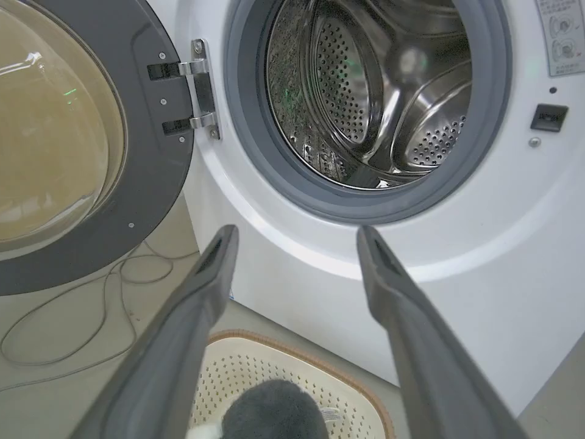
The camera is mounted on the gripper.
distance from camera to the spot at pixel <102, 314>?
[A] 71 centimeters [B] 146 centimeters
A
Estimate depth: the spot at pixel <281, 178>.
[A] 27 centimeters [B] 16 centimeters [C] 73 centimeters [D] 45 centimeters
D
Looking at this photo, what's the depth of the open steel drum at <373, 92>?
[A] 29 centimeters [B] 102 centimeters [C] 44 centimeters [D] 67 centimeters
D
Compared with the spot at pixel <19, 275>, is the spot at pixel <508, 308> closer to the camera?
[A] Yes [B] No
A
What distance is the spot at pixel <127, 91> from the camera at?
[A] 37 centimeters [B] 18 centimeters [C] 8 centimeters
A
